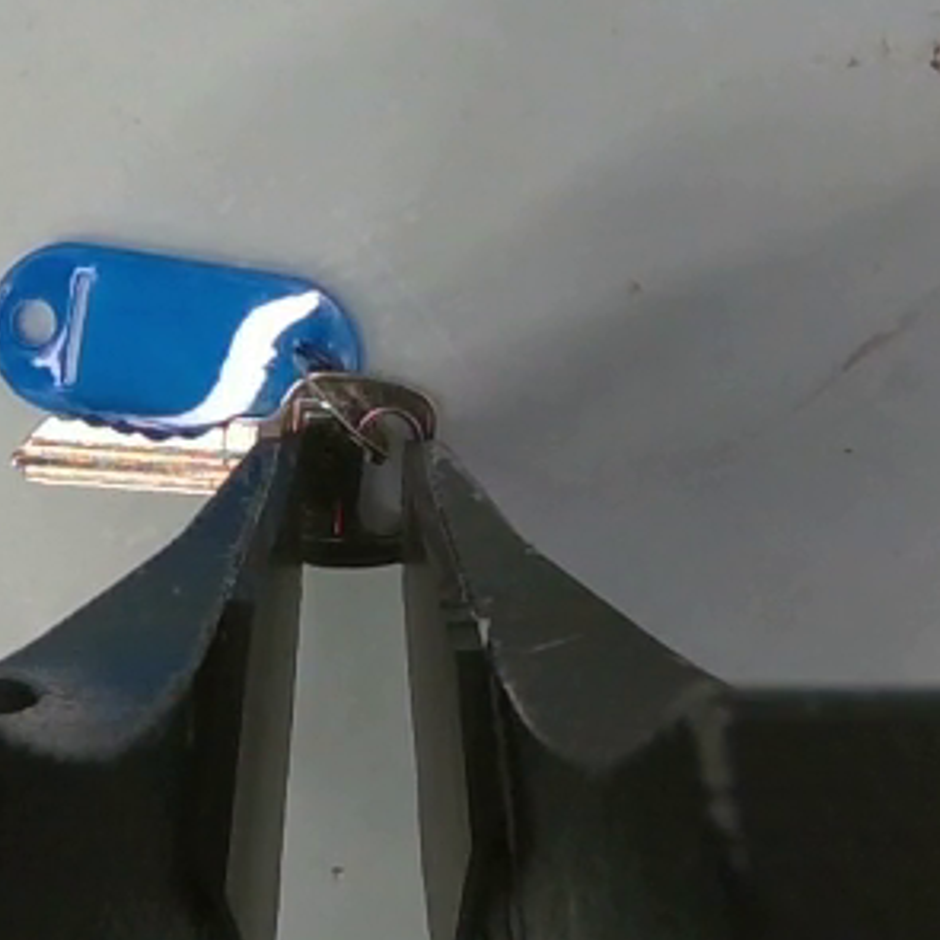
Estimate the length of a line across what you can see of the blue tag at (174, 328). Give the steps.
Real span: about 2.2 cm
Endpoints: (158, 430), (186, 260)
Span in the image = sqrt((186 - 158)^2 + (430 - 260)^2) = 172 px
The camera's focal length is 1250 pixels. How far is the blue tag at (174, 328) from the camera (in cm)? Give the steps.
Depth = focal length * real span / span in the image = 1250 * 2.2 / 172 = 16.0 cm
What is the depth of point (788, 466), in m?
0.157
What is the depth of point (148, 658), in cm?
8.4
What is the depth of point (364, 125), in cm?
16.2
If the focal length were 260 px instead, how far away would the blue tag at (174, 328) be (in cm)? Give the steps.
Depth = focal length * real span / span in the image = 260 * 2.2 / 172 = 3.3 cm
